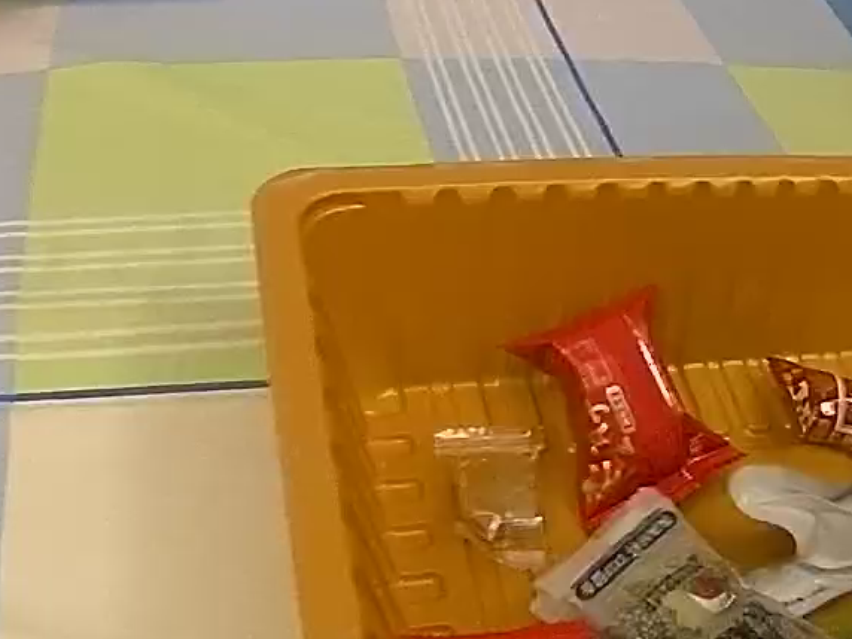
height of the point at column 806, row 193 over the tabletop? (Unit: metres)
Its height is 0.06 metres.
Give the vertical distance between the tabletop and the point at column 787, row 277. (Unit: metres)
Its height is 0.03 metres.
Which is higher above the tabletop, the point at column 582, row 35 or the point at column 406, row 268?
The point at column 406, row 268 is higher.
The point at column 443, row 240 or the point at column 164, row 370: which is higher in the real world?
It's the point at column 443, row 240.
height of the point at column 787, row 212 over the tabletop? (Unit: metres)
Its height is 0.06 metres.
